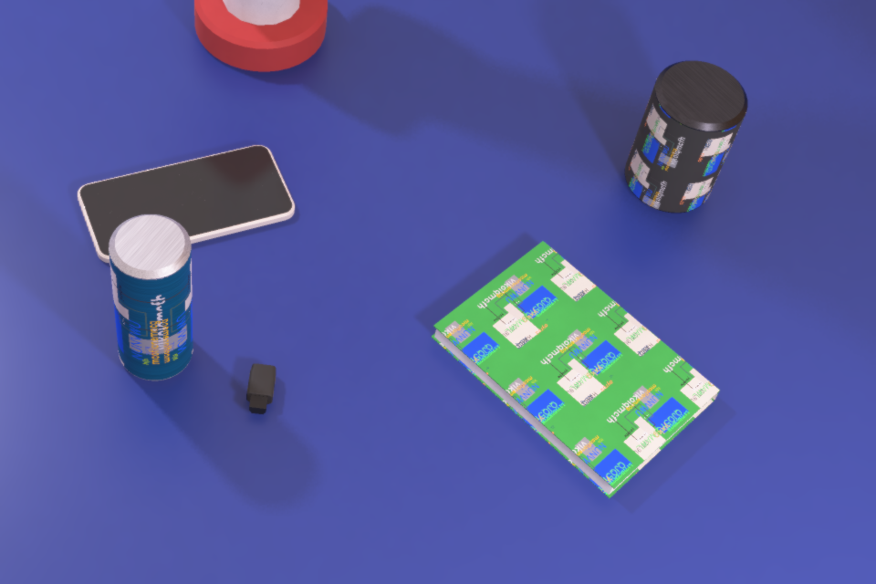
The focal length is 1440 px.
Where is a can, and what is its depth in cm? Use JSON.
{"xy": [152, 296], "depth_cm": 94.6}
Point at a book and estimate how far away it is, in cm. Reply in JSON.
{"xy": [575, 367], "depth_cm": 107.2}
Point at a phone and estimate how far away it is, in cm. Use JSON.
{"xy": [192, 196], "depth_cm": 112.6}
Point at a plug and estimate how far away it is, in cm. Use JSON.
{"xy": [260, 387], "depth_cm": 103.0}
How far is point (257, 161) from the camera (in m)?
1.16
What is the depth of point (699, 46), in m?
1.31
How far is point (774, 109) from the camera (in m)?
1.27
